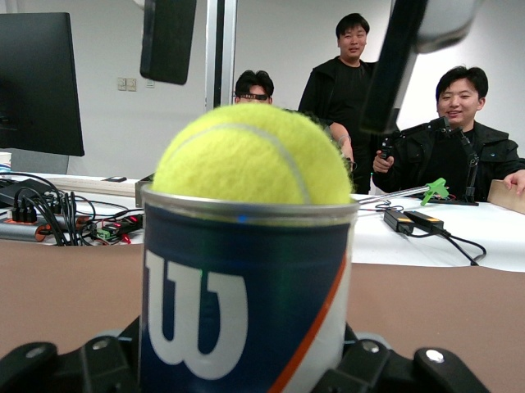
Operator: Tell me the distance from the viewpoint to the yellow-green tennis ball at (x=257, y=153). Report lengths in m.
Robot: 0.083 metres.
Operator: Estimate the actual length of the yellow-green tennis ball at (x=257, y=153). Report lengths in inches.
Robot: 2.0 inches, roughly.
